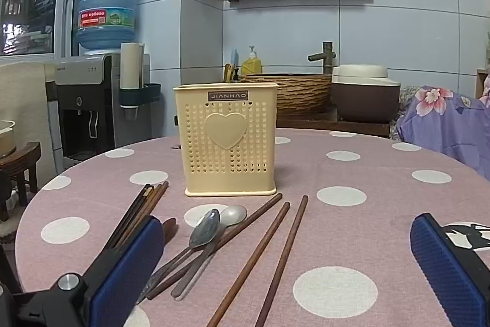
**Question:** how far away is the cream utensil holder at column 226, row 123 from the brown chopstick at column 284, row 208
A) 0.20 metres
B) 0.06 metres
C) 0.09 metres
D) 0.14 metres
**Answer:** D

**Question:** Could you tell me the width of the cream utensil holder at column 226, row 123?
A) 0.21 metres
B) 0.13 metres
C) 0.08 metres
D) 0.35 metres
**Answer:** B

